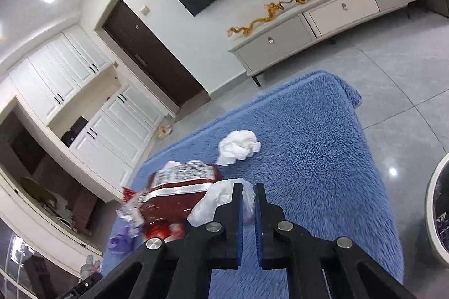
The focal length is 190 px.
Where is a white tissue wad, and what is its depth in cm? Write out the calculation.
Pixel: (240, 147)
Edge pixels: (218, 152), (257, 139)
Apparent span = √((257 - 218)² + (152 - 139)²) = 41 px
Real span ≈ 6.0 cm
Distance from the camera = focal length × real span / apparent span = 190 × 6.0 / 41 = 27.8 cm
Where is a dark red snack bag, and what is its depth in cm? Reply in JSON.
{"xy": [179, 191], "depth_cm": 21.9}
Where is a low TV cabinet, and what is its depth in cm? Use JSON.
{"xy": [329, 15], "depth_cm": 110.5}
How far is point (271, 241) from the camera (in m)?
0.076
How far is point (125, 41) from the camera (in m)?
2.178
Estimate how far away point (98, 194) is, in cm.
206.2
